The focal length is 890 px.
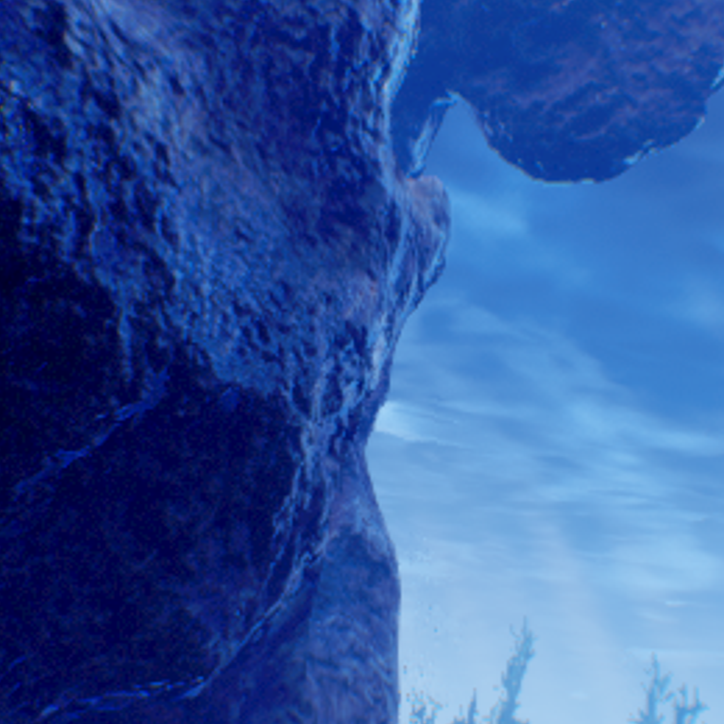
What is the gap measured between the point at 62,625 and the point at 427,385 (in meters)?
14.1

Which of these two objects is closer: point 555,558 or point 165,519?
point 165,519

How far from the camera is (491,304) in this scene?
574 inches

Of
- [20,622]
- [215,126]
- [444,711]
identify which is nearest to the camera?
[20,622]

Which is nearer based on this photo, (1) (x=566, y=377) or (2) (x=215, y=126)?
(2) (x=215, y=126)

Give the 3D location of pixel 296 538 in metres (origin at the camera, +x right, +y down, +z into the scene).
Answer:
(-0.31, 0.88, 4.37)

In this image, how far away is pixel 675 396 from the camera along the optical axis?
637 inches

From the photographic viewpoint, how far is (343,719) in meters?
5.36

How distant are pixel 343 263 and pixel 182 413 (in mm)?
1471

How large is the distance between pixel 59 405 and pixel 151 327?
17.5 inches

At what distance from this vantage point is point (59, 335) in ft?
10.3

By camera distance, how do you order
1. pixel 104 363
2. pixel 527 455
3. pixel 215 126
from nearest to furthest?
pixel 104 363
pixel 215 126
pixel 527 455

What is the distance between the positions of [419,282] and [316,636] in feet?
7.77

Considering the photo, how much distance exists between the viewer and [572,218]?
12.3 m

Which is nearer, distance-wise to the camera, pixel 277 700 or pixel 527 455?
pixel 277 700

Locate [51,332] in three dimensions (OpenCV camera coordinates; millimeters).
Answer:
(-1045, -86, 3131)

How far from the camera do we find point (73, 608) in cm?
366

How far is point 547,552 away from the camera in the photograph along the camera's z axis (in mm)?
25892

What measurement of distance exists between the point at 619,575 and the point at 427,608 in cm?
1033

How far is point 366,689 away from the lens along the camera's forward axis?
5.68 metres

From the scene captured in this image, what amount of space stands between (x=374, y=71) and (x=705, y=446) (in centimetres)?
1492

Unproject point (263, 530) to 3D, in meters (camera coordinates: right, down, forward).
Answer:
(-0.44, 0.79, 4.09)

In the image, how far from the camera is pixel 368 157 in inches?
202
